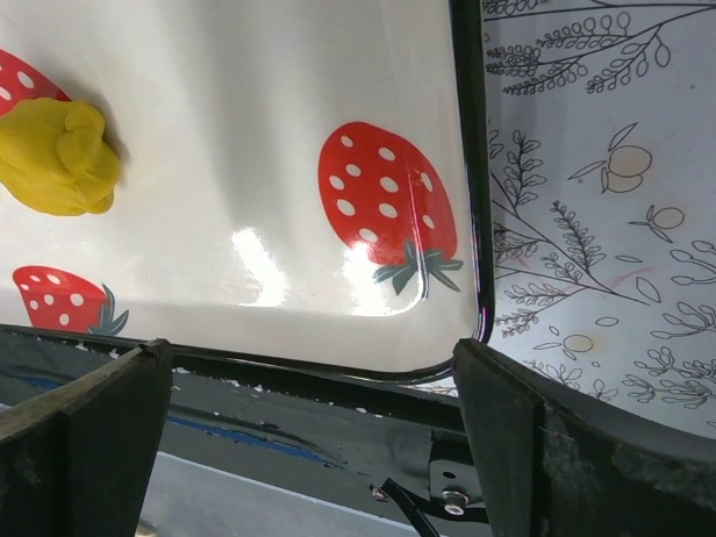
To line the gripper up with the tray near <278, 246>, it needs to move 1.3 cm left.
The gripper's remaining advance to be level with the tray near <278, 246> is 5.0 cm.
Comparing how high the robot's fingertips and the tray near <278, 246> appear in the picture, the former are lower.
